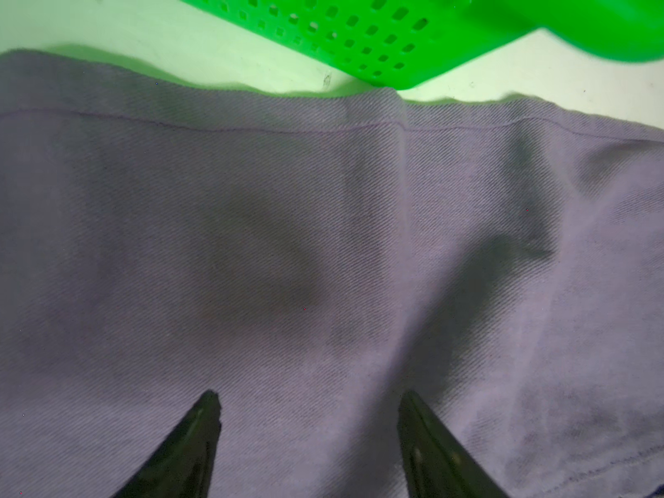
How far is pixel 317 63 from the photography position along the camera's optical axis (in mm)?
134

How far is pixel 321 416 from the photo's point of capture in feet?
0.438

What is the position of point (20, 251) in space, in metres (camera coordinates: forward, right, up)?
(0.094, -0.116, -0.001)

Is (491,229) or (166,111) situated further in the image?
(491,229)

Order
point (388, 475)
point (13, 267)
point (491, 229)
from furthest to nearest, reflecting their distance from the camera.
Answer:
point (491, 229) → point (388, 475) → point (13, 267)

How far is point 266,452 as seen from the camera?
0.409ft

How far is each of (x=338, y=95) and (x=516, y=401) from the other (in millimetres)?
183

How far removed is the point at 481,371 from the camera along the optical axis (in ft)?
0.481

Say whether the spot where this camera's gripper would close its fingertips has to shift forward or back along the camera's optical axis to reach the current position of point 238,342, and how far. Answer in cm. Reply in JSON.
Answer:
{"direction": "forward", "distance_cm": 2.6}

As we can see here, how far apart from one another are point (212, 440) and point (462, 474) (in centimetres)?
7.1

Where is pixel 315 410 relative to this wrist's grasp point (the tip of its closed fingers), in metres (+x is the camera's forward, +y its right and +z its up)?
(0.037, 0.000, -0.022)

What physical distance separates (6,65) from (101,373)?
4.54 inches

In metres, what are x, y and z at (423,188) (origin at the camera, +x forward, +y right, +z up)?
(0.152, 0.048, 0.030)

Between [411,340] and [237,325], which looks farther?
[411,340]

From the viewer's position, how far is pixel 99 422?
0.103 m

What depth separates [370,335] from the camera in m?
0.142

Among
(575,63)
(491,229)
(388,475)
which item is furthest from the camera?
(575,63)

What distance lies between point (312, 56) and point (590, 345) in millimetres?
227

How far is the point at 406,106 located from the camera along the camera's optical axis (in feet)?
0.488

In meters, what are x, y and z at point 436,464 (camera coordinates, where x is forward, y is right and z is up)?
(0.073, 0.026, -0.050)

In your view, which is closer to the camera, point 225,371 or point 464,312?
point 225,371

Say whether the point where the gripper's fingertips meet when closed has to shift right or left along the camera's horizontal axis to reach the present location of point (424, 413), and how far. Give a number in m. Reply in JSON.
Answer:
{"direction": "right", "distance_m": 0.035}

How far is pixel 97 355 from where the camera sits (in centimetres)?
10.3

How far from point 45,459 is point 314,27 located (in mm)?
188

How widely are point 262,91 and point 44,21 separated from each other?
87 millimetres

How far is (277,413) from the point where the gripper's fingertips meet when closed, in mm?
41

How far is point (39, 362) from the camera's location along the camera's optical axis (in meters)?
0.096
